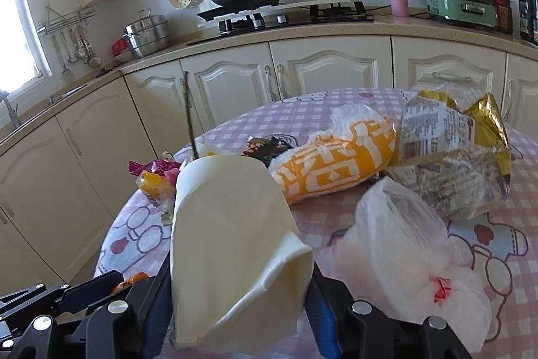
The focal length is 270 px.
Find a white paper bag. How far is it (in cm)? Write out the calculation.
Pixel: (235, 236)
Edges: (170, 254), (312, 254)
Apparent size = 312 - 170 = 142 px
True size ~ 5.4 cm
Distance from the camera = focal length * true size / apparent size = 270 * 5.4 / 142 = 10.3 cm
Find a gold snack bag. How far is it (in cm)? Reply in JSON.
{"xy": [456, 140], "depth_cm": 17.0}
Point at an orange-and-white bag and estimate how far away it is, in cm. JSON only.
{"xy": [334, 164], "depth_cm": 20.4}
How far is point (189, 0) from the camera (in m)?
1.364
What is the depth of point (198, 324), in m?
0.089
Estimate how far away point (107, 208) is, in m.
1.281
